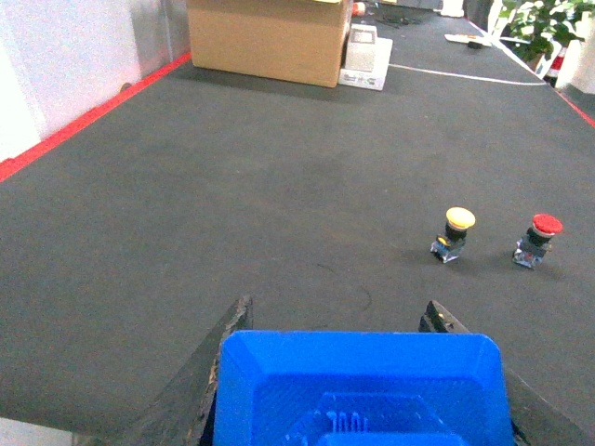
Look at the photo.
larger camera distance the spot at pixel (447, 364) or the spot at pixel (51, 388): the spot at pixel (51, 388)
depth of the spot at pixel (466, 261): 56.8 cm
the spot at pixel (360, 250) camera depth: 57.1 cm
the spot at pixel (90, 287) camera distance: 47.5 cm
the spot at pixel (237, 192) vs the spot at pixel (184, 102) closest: the spot at pixel (237, 192)
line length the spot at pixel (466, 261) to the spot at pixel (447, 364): 55.1 cm
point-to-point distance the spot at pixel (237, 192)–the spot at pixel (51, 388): 39.3 cm
